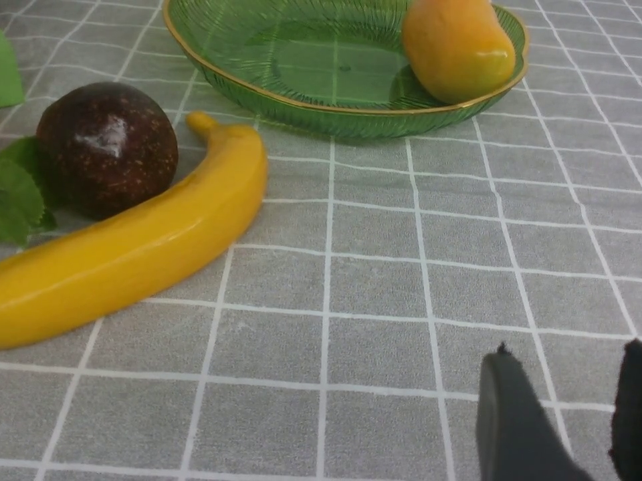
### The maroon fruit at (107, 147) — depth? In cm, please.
28.3

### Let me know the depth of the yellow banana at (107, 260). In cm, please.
25.3

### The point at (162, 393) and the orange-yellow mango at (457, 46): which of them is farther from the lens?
orange-yellow mango at (457, 46)

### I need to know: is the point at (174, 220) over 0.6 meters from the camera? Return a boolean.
false

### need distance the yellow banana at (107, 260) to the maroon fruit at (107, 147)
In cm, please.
6.0

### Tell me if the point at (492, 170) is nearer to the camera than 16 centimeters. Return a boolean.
false

